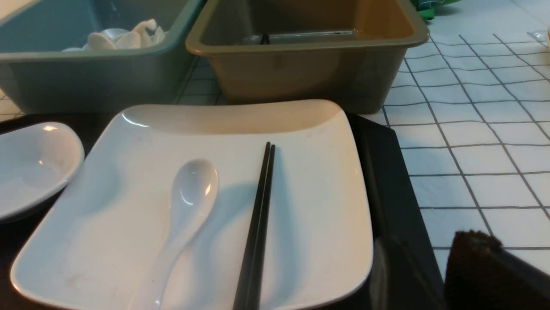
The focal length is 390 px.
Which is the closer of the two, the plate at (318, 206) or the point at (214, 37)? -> the plate at (318, 206)
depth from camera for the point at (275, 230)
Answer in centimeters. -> 29.4cm
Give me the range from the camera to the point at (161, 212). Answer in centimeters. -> 31.6cm
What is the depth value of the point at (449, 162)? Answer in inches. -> 14.0in
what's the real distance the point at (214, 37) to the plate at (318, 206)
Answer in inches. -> 9.3in
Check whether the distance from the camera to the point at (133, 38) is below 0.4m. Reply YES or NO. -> NO
